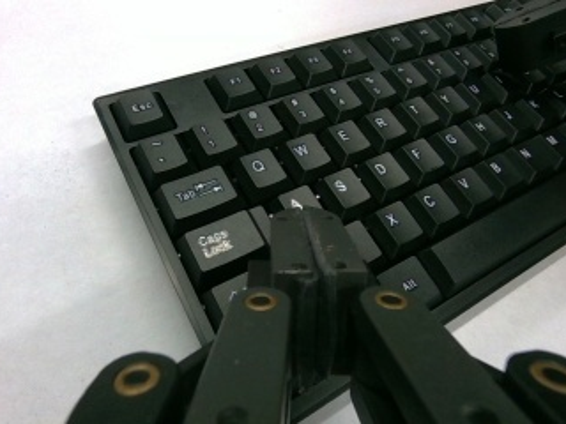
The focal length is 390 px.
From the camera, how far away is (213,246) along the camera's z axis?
4.63 inches

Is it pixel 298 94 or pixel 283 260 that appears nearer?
pixel 283 260

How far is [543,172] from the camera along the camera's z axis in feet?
0.532

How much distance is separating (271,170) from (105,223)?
2.47 inches

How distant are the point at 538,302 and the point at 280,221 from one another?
11.9 centimetres

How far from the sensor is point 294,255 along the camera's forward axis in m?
0.081

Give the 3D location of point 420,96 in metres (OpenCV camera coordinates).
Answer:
(0.062, -0.052, 0.175)

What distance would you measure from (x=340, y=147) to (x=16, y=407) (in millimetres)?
131

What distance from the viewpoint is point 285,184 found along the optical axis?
13.5 centimetres

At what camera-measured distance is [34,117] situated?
0.154m

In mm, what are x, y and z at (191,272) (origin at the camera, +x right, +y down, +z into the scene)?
(-28, 19, 116)

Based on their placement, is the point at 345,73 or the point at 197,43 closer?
the point at 345,73

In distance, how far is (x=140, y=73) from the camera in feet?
0.578

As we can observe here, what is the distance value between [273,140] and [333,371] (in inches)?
3.53

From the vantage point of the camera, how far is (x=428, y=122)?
0.525 ft

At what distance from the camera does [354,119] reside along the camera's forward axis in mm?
160

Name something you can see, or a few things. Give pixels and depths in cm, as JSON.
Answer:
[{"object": "black keyboard", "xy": [390, 159], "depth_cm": 14.7}]

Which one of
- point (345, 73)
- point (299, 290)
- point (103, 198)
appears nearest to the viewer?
point (299, 290)
